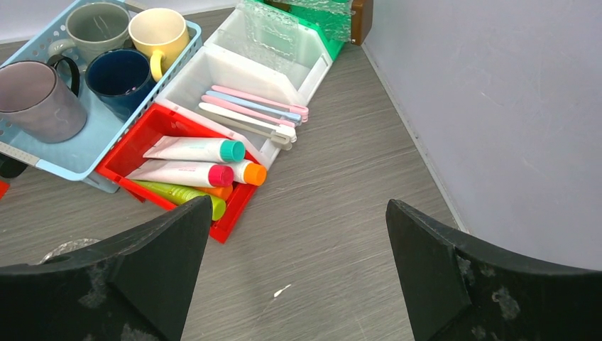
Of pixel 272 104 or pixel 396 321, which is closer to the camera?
pixel 396 321

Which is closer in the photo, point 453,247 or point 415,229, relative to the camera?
point 453,247

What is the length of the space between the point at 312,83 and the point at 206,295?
1.164 feet

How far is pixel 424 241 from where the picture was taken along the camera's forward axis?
104 millimetres

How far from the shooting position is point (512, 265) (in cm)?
6.9

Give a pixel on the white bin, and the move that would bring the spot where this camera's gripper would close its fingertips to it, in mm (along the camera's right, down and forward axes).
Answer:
[206,78], offset (-155, -169, 351)

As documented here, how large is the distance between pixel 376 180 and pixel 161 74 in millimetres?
358

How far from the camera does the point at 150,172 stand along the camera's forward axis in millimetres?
412

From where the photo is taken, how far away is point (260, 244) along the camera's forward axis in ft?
1.422

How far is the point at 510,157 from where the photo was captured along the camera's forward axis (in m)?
0.395

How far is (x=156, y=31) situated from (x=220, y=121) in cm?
16.2

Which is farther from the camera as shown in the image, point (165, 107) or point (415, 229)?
point (165, 107)

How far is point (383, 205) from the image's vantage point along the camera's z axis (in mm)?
473

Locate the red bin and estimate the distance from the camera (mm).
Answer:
[131, 145], 411 mm

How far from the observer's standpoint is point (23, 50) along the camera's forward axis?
1.434 ft

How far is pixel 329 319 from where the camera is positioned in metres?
0.401

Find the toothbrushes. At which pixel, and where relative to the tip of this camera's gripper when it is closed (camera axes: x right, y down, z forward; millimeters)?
(254, 106), offset (-73, -120, 335)

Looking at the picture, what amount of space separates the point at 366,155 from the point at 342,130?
6.0cm

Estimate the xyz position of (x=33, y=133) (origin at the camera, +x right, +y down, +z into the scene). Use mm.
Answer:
(-387, -55, 435)

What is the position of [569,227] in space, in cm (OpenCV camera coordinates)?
(30.4, 6.4, 34.6)

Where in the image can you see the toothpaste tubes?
(188, 172)
